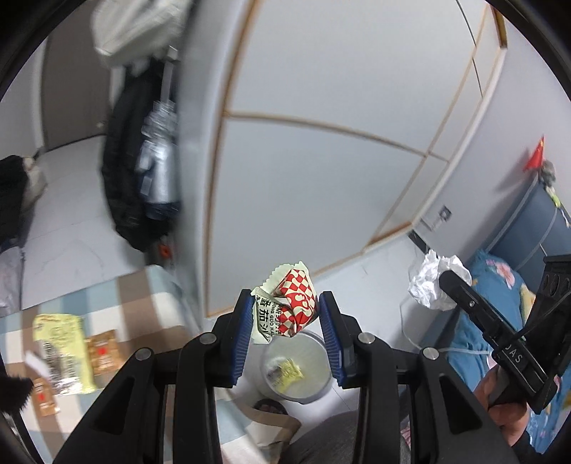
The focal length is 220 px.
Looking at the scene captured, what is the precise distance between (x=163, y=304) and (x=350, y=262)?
3.037ft

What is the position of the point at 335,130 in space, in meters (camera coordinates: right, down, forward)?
(0.090, -0.202, 0.348)

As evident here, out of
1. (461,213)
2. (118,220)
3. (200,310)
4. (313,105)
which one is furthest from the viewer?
(461,213)

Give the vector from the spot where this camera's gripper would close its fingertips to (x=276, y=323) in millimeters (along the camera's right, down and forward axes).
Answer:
(-4, 8, -19)

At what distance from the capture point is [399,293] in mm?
1078

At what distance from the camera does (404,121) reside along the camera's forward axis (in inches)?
17.12

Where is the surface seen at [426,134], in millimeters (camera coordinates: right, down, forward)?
(476, -365, 558)

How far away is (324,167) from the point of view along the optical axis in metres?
0.41

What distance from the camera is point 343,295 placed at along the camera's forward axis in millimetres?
973

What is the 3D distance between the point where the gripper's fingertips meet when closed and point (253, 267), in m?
0.42

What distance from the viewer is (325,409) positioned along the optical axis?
1.964ft

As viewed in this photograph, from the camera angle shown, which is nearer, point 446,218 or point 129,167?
point 129,167

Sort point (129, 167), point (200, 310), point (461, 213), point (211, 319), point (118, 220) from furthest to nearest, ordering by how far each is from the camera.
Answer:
point (461, 213)
point (211, 319)
point (200, 310)
point (118, 220)
point (129, 167)

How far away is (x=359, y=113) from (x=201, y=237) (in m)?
0.37

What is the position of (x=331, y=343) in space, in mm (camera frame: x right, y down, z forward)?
(21, 44, 89)

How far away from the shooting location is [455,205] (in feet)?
3.81

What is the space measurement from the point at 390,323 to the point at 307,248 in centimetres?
64.2

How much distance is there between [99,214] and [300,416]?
1304 millimetres

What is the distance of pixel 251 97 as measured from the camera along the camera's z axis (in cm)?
22.7

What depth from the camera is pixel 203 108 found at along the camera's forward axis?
0.22 m

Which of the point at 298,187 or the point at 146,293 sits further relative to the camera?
the point at 298,187

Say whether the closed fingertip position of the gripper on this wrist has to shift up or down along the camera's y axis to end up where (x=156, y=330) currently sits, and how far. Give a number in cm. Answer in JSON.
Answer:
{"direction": "down", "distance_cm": 9.5}

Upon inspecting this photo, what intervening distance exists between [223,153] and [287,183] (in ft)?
0.48

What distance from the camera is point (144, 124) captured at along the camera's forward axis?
303 millimetres

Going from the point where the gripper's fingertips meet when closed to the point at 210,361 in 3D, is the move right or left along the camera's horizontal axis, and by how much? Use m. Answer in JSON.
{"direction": "left", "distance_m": 0.027}

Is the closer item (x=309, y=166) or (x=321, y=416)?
(x=309, y=166)

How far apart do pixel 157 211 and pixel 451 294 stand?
0.47m
